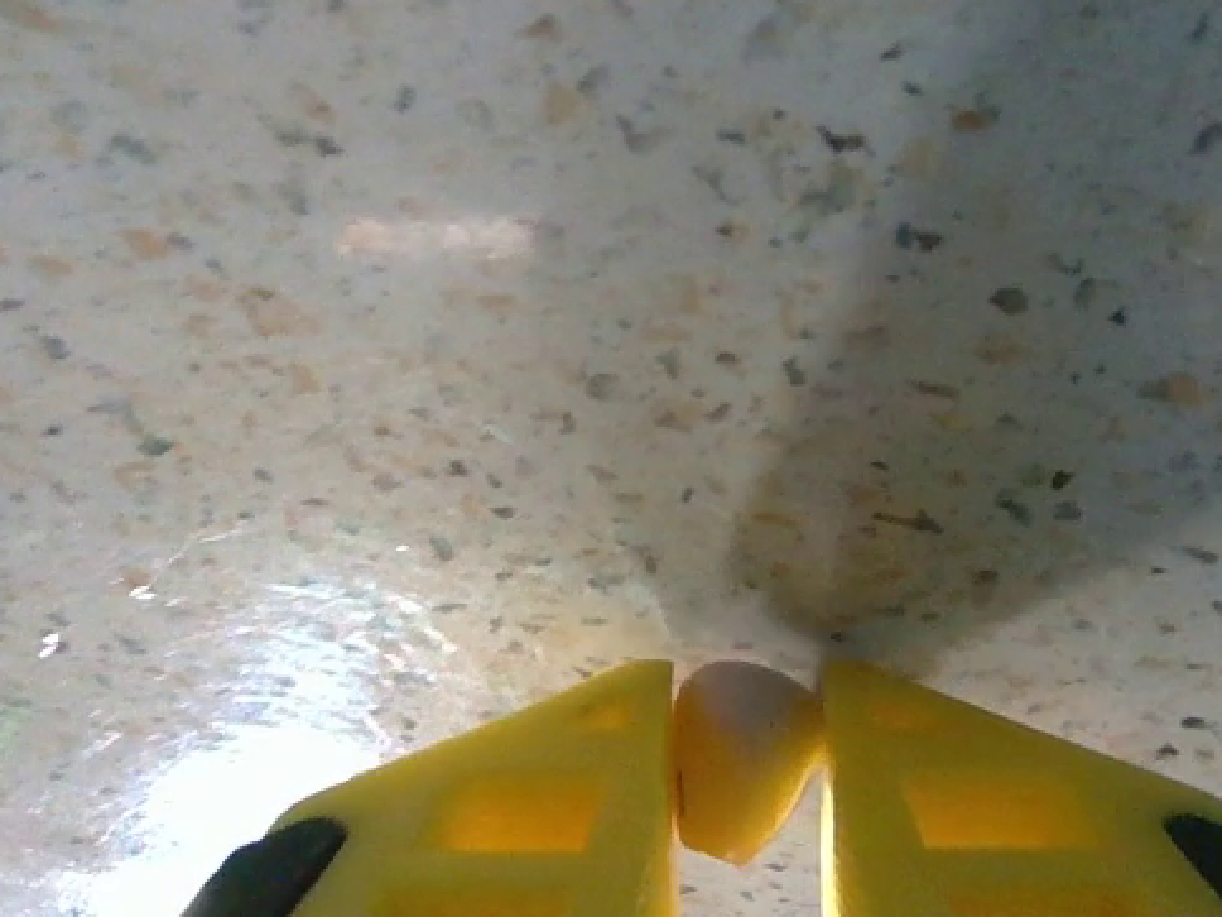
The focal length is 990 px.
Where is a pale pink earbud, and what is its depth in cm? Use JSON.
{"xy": [743, 754], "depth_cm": 8.3}
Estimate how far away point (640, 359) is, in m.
0.07
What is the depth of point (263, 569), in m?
0.10
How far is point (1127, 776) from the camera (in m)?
0.07
